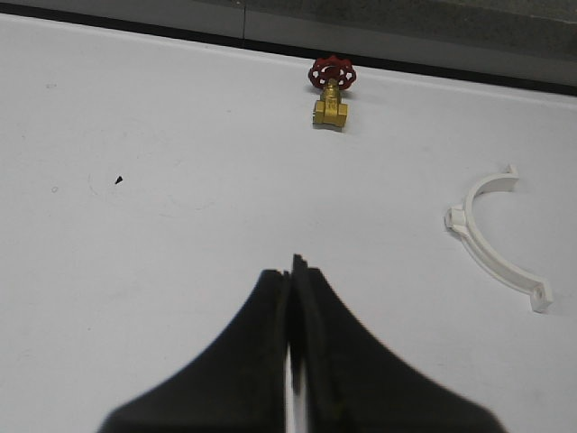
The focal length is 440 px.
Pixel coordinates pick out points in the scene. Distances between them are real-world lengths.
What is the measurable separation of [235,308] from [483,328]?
19.4 centimetres

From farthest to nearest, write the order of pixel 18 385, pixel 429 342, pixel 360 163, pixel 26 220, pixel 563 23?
pixel 563 23 > pixel 360 163 > pixel 26 220 > pixel 429 342 > pixel 18 385

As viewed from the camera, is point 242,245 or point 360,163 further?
point 360,163

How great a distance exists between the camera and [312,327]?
88 mm

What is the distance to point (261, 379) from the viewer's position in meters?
0.069

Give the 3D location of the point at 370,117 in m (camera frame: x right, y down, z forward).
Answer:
(0.091, -0.088, 0.493)

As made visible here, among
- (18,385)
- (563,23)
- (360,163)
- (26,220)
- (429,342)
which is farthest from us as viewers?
(563,23)

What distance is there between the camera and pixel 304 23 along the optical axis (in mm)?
522

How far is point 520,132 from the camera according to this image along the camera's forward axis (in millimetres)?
508

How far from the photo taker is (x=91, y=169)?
0.399 meters

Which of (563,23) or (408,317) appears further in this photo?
(563,23)

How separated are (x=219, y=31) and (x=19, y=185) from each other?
291mm

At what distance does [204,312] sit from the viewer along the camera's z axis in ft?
1.078

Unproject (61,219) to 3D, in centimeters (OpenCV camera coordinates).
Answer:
(-18.5, 1.9, 36.3)

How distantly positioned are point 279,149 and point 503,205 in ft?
0.742

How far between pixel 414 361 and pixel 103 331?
0.223 metres

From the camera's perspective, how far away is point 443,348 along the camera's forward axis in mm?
334

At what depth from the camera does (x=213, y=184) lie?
406mm

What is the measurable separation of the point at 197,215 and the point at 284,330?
30.1 centimetres

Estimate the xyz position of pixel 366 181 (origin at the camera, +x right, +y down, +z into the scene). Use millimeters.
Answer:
(76, -14, 432)

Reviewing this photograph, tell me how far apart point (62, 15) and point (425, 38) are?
1.423 ft

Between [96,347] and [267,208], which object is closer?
[96,347]

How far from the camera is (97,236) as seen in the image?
0.357m
